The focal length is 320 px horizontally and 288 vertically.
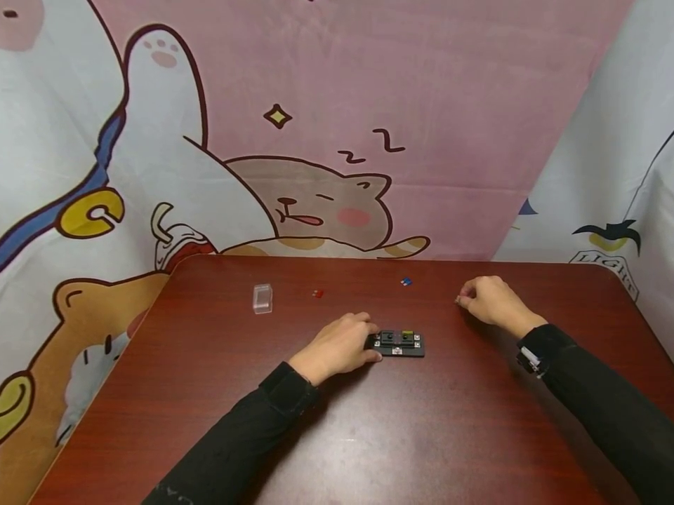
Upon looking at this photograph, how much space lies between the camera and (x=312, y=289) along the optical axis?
2.336 feet

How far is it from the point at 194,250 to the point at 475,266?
665 mm

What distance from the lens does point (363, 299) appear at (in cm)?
67.8

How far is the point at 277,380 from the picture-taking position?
1.463 feet

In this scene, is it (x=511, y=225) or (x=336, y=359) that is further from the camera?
(x=511, y=225)

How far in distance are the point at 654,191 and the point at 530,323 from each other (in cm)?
34.8

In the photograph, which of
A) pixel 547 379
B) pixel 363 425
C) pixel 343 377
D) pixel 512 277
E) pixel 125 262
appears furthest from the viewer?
pixel 512 277

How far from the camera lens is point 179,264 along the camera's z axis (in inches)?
31.07

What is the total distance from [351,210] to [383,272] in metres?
0.192

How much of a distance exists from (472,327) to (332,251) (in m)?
0.351

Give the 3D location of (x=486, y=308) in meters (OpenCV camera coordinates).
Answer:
(0.255, 0.105, 0.528)

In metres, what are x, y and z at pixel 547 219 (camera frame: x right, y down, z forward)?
(0.410, -0.072, 0.591)

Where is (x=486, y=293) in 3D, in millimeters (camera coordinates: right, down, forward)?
(259, 79, 537)

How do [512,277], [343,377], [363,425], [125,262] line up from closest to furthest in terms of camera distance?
1. [363,425]
2. [343,377]
3. [125,262]
4. [512,277]

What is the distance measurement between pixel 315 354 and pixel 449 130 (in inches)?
16.28

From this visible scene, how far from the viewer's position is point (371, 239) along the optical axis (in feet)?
2.288

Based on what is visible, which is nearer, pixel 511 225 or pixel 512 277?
pixel 511 225

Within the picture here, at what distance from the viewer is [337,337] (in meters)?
0.501

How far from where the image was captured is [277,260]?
79.5cm

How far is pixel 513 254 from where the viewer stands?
70.1 cm

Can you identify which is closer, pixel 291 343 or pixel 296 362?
pixel 296 362

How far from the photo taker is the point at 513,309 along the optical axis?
1.647 ft

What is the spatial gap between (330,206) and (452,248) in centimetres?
29.4
